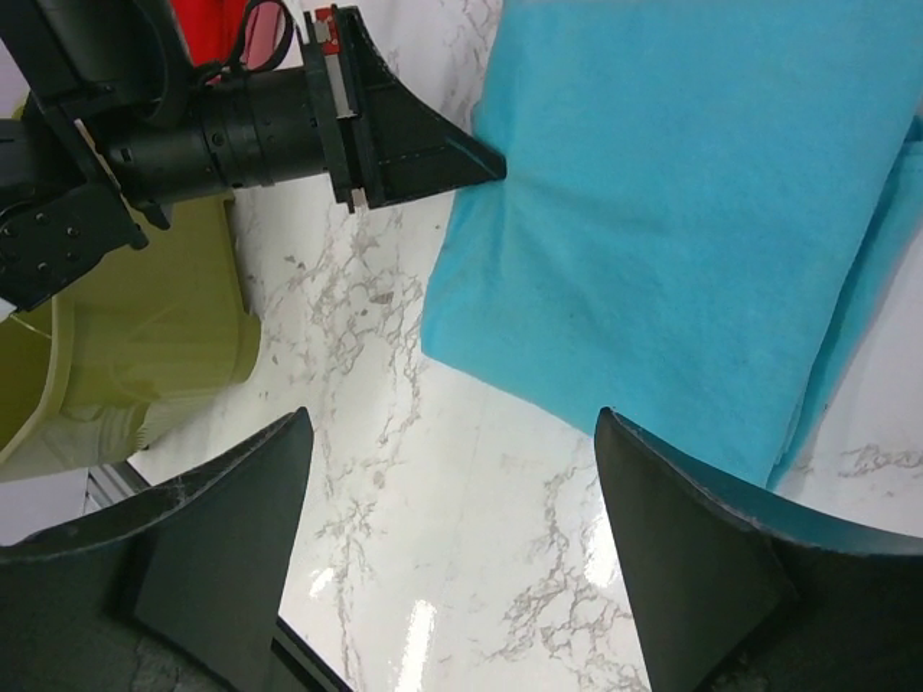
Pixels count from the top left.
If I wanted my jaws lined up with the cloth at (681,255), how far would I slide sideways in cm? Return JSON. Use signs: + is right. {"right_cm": 10.7}
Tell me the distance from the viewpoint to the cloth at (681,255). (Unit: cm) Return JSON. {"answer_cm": 26.4}
